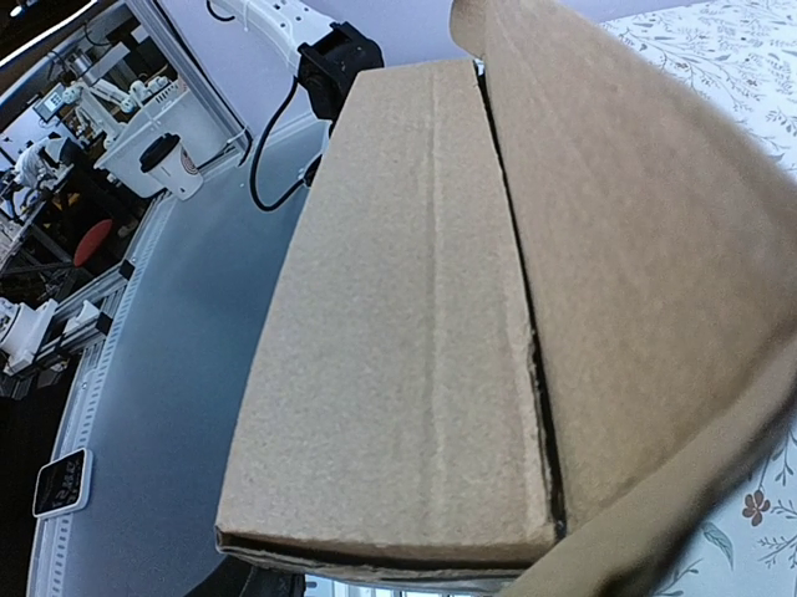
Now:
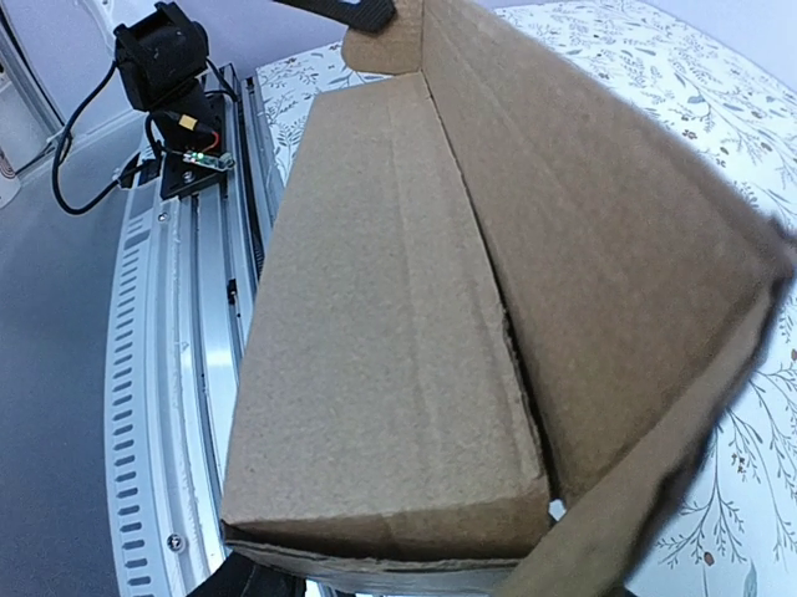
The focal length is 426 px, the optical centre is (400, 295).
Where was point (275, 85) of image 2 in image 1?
hidden
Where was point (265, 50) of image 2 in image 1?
[432, 60]
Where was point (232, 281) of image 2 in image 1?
hidden
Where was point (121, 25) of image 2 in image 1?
[304, 43]
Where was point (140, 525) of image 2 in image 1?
hidden
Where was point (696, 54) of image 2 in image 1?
out of view
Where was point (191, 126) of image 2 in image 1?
hidden
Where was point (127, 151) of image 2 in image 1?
[309, 153]
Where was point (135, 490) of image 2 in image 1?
hidden
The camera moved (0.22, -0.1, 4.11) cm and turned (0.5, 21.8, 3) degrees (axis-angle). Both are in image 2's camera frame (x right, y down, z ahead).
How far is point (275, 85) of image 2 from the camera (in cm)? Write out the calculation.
Same point in image 1: hidden, so can't triangulate
Estimated depth ≈ 46.8 cm
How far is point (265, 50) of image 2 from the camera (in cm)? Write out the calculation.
Same point in image 1: (432, 60)
Lens distortion: too large to triangulate
Estimated depth ≈ 52.9 cm
